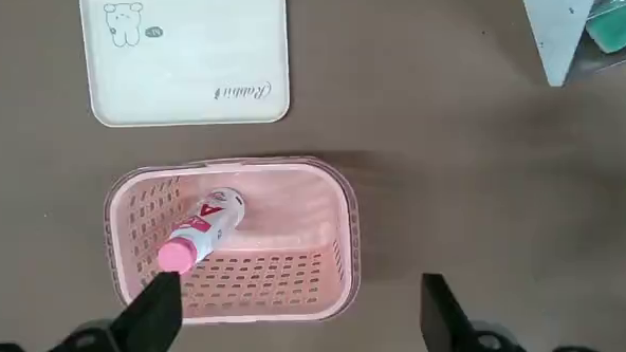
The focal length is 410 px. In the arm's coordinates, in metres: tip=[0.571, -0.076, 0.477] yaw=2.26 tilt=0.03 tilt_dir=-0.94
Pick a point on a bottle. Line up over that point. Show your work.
Bottle: at (216, 215)
Where the gripper would land: (333, 140)
Gap right in the image ≈ -0.153 m
Gap up in the image ≈ -0.088 m
Image right, in the arm's axes = (cos(yaw), sin(yaw)) = (cos(2.26), sin(2.26)) = (-0.636, 0.772)
Image up, in the arm's axes = (-sin(yaw), cos(yaw)) = (-0.772, -0.636)
Move = gap right × image right + gap up × image up = -0.153 × (-0.636, 0.772) + (-0.088) × (-0.772, -0.636) = (0.165, -0.062) m
New position = tip + move = (0.571, -0.076) + (0.165, -0.062) = (0.736, -0.138) m
Length of the move = √(0.165² + (-0.062)²) = 0.176 m
Already lined up (within 0.02 m)? 0.176 ≥ 0.02, so no
